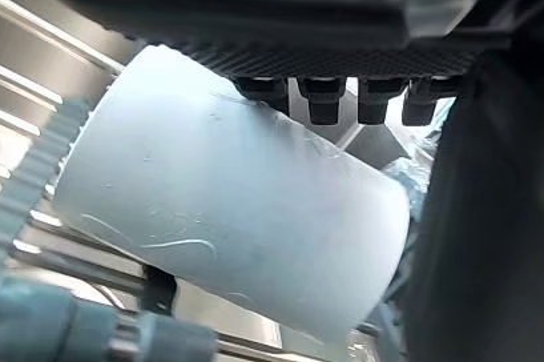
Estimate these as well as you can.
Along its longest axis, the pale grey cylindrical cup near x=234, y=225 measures 4 in.
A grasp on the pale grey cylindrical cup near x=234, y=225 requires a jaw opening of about 2 in.
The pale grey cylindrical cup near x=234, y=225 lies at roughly 4 in from the camera.
